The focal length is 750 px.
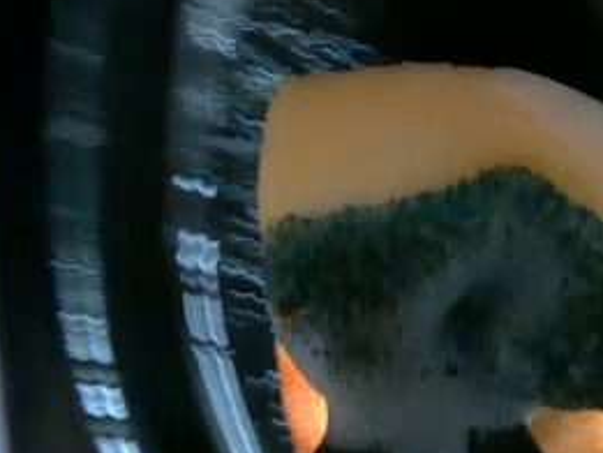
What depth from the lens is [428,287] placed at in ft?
0.278

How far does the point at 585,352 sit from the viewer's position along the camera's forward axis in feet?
0.286

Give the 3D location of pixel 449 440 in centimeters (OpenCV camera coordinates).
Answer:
(1.7, 2.4, 8.5)

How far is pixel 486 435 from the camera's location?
7.7 centimetres

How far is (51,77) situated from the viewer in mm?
135

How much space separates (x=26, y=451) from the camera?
0.178m

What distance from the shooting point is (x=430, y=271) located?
85 millimetres

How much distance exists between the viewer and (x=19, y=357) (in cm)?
16.7

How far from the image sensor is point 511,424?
80mm

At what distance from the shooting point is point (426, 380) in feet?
0.281
